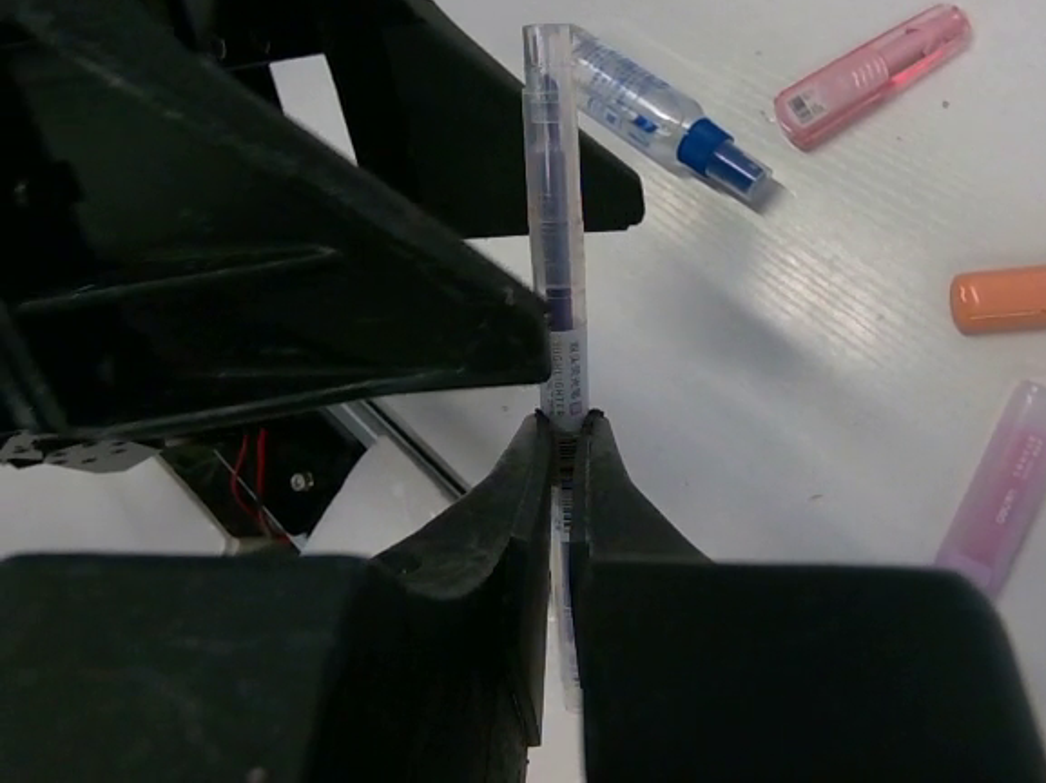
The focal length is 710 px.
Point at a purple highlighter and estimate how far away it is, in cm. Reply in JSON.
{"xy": [1041, 419], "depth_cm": 27.4}
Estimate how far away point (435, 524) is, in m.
0.087
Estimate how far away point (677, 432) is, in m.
0.338
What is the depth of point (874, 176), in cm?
31.3
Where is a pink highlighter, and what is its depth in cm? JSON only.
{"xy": [816, 107], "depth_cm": 31.3}
